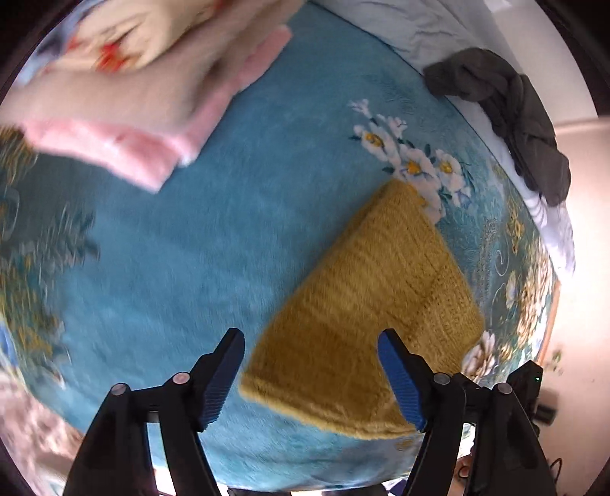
distance from camera to the surface at (440, 113) in cm? Number only.

29.3

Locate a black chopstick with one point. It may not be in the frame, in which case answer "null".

null

